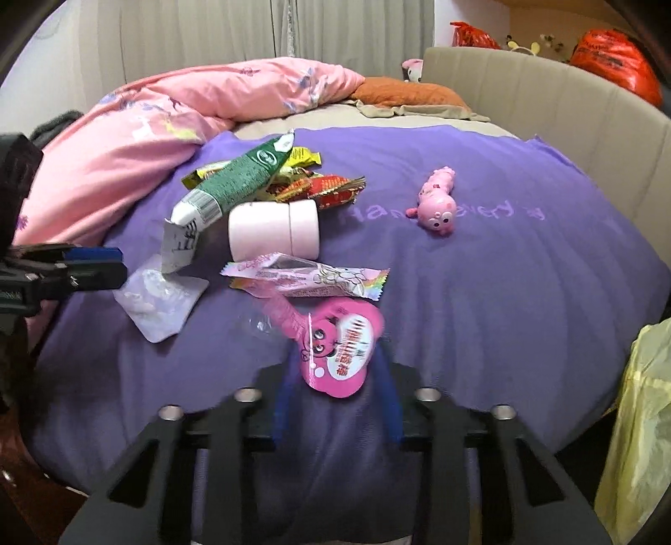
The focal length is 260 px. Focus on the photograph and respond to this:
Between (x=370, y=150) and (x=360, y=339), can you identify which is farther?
(x=370, y=150)

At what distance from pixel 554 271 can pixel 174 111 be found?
0.633 metres

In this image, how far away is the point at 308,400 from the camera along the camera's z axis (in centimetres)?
12.7

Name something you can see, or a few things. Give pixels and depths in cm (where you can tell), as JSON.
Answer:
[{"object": "pink caterpillar toy", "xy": [435, 201], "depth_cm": 21.4}, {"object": "long pink candy wrapper", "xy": [306, 279], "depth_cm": 16.0}, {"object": "yellow plastic bag", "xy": [641, 411]}, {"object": "pink bottle", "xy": [272, 234], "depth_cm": 17.9}, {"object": "pink printed packet", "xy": [339, 352], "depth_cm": 13.4}, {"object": "red wrapper", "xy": [331, 188], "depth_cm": 20.4}]

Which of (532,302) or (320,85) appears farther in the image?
(320,85)

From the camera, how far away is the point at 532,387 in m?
0.117

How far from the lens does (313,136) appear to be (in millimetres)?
440

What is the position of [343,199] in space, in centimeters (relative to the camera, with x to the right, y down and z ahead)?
(0.6, -6.9, 21.2)

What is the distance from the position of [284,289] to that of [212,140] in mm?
464

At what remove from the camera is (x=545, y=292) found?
164mm

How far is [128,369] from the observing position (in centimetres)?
13.1

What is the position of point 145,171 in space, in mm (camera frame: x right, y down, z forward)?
(-294, -170, 293)

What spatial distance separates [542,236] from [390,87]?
73.5 cm

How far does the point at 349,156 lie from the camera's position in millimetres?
352

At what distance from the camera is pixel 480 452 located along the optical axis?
0.199 feet

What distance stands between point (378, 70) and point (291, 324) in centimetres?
220.6

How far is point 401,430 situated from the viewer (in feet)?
0.213
